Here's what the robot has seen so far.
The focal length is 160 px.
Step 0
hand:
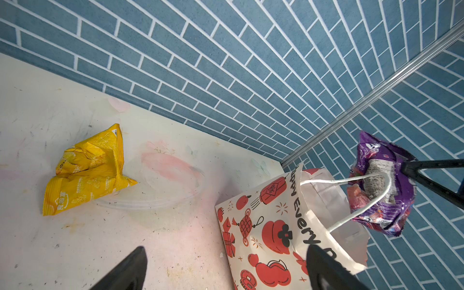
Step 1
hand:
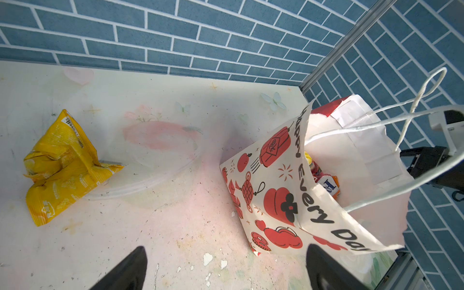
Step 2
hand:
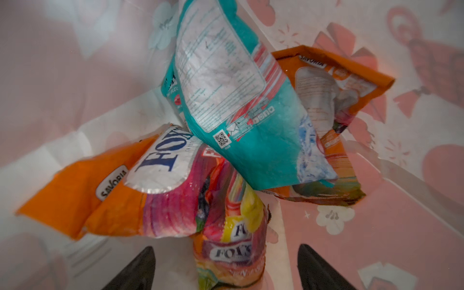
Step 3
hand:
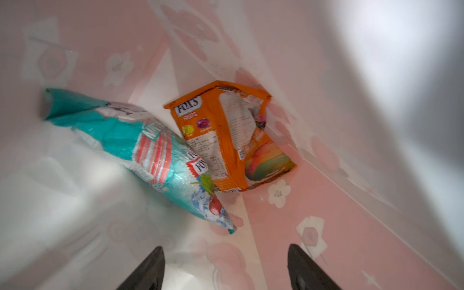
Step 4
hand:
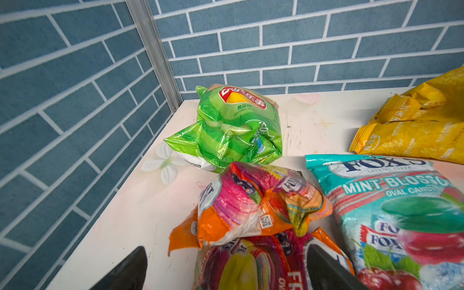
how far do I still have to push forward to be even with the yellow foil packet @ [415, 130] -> Roughly 5 inches.
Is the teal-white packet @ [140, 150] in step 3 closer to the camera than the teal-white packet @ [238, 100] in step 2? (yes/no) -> No.
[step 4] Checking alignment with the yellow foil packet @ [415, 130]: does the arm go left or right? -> Right.
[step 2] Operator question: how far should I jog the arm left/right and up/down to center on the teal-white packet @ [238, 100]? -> Right 0 inches, up 3 inches.
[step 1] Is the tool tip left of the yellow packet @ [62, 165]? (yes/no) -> No.
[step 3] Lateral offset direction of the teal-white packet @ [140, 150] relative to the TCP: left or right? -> Left.
